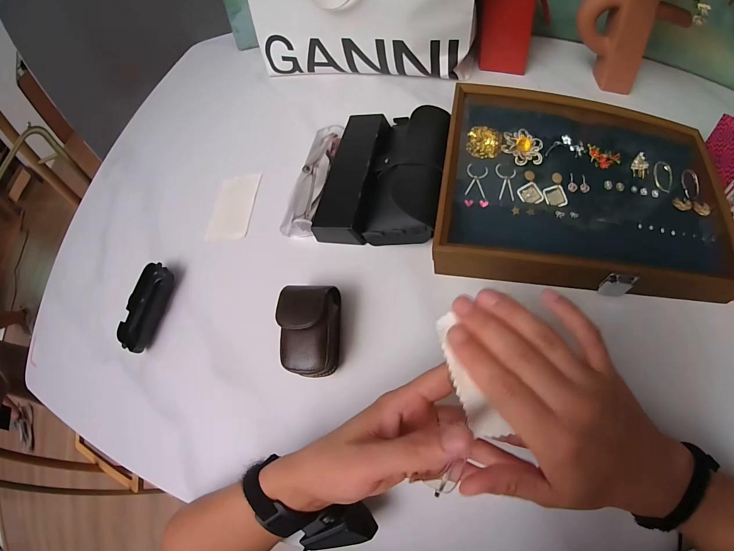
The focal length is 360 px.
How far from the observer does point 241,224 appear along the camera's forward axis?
42.2 centimetres

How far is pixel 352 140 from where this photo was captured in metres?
0.402

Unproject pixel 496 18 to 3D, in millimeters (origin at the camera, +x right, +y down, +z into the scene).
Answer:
(167, -372, 391)

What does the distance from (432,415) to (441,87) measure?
1.457 feet

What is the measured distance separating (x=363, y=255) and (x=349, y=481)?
0.239m

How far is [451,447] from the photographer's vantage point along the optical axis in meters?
0.157

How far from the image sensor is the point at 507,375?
0.174 m

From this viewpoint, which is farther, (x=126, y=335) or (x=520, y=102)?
(x=520, y=102)

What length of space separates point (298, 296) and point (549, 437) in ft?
0.766

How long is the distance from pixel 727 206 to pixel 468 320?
38.0cm

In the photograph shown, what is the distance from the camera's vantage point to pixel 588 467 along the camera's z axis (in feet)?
0.471

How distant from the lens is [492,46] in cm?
43.2

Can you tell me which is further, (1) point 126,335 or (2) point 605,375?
(1) point 126,335

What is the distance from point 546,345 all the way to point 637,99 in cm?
51.8

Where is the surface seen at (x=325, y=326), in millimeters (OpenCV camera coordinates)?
(-36, 43, 303)

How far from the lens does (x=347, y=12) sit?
1.261ft

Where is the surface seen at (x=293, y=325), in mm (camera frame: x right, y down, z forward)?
(-64, 43, 305)

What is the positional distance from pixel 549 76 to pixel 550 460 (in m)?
0.533

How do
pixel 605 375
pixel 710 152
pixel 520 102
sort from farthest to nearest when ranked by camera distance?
1. pixel 520 102
2. pixel 710 152
3. pixel 605 375

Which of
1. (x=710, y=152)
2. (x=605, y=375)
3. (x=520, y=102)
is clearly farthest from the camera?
(x=520, y=102)

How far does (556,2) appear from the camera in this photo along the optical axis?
1.261ft

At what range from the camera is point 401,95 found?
471mm
